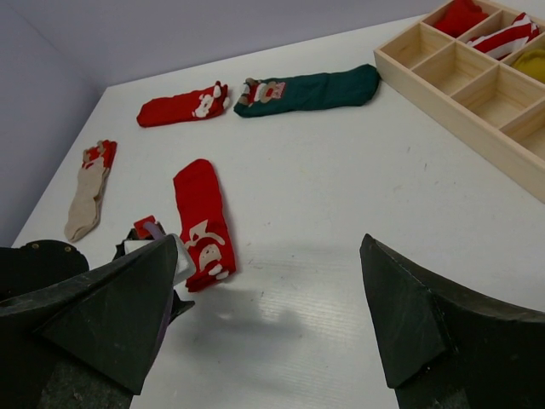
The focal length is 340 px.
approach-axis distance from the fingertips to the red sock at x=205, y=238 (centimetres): 19.5
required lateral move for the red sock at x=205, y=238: left
